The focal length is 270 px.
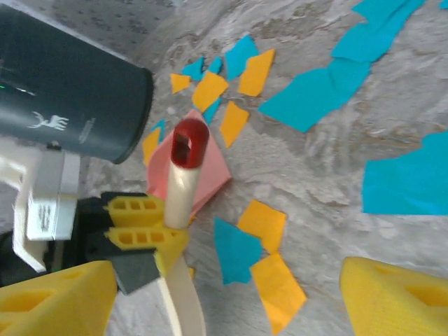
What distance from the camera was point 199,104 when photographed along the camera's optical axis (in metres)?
0.424

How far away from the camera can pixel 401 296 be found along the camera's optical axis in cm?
6.3

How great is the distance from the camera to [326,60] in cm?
26.9

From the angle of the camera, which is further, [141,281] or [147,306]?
[147,306]

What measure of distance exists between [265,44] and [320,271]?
0.884 feet

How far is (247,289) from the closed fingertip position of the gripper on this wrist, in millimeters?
206

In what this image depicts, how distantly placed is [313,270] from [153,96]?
46.7cm

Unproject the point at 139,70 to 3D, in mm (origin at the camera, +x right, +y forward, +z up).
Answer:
(-184, 581, 209)

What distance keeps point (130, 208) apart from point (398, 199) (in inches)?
8.13

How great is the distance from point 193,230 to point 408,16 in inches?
12.41

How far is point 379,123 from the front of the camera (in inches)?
8.60

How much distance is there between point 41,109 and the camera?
0.457 metres

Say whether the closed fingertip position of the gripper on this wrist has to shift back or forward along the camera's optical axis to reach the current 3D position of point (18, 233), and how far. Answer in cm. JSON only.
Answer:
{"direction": "forward", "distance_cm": 5.9}

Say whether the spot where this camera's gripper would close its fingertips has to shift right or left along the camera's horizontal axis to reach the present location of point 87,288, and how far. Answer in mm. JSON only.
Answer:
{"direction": "left", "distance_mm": 41}

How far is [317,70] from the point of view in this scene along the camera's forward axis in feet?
0.899

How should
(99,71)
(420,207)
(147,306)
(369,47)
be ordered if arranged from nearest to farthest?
1. (420,207)
2. (369,47)
3. (147,306)
4. (99,71)

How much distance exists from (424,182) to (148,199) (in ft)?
0.699

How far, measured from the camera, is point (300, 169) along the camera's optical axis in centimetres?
26.4

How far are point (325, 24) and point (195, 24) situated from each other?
292 millimetres

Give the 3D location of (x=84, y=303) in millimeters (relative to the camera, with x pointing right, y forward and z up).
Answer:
(-40, 77, -38)

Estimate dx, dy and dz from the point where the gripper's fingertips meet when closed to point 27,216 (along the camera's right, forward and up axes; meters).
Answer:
(-0.109, 0.055, 0.009)

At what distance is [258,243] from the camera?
281 millimetres

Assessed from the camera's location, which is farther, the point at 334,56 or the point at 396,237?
the point at 334,56

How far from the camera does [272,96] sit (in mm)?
313

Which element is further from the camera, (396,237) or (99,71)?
(99,71)

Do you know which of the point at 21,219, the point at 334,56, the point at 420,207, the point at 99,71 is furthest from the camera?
the point at 99,71

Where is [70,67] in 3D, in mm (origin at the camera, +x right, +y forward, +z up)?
(-270, 473, 176)
